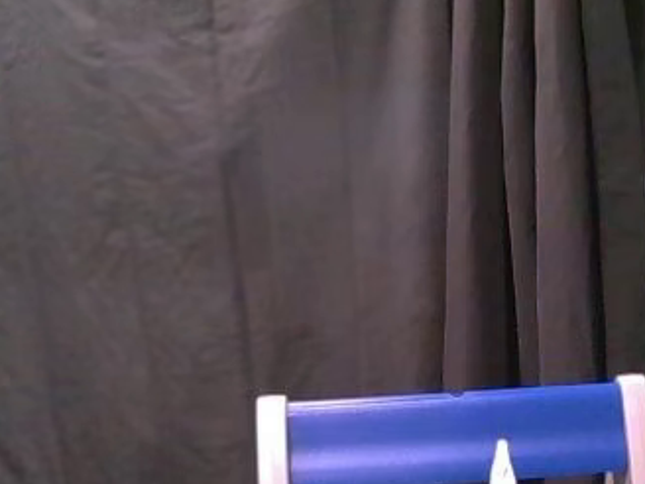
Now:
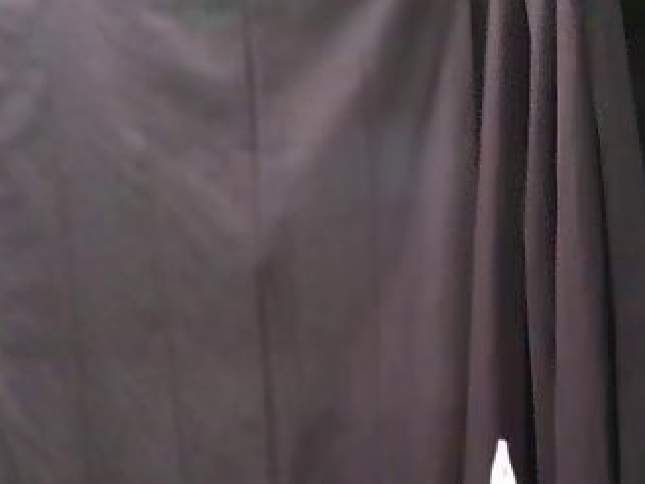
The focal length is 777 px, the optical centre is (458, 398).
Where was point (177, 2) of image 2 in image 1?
out of view
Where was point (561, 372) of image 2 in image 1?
[542, 248]
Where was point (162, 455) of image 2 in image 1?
[130, 359]
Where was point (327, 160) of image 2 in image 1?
[290, 39]
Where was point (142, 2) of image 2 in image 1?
out of view
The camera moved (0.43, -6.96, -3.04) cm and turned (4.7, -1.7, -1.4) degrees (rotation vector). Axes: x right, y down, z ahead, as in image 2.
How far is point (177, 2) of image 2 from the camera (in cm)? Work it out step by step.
Match in image 1: out of view, so can't triangulate
Depth ≈ 131.8 cm
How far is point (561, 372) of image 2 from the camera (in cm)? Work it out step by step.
Match in image 1: (542, 248)
Lens distortion: small
Corrected for the turn = (542, 248) rotated by (-4.7, 1.7, 1.4) degrees = (567, 315)
Disparity in y = 315 - 372 = -57 px
Pixels from centre = 315 - 398 = -83 px
Depth = (focal length × move down - pixels from centre × move ahead) / disparity = (777 × (-6.96) - (-83) × (-3.04)) / (-57) = (-5407.92 - 252.32) / (-57) = -5660.24 / (-57) = 99.3 cm
